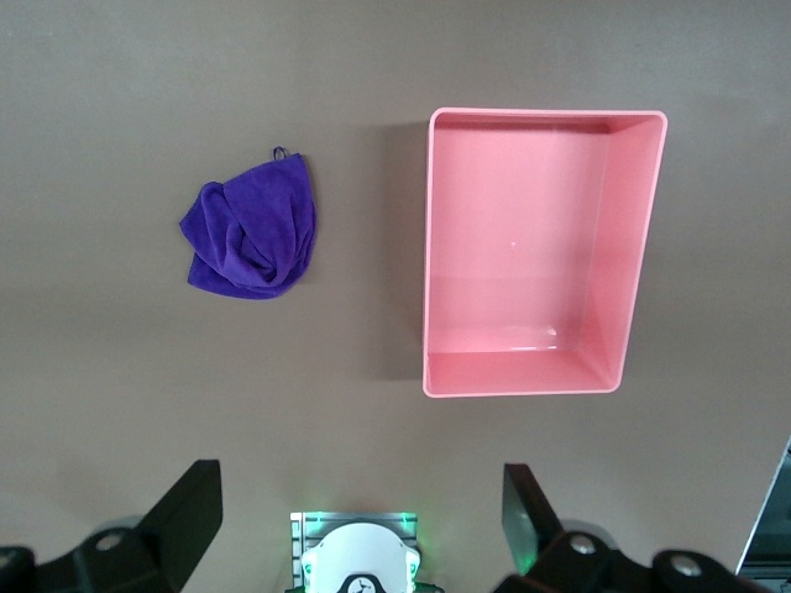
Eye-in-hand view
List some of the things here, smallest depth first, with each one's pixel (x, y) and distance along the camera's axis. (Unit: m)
1. purple cloth: [251, 235], 0.558 m
2. pink plastic bin: [538, 221], 0.601 m

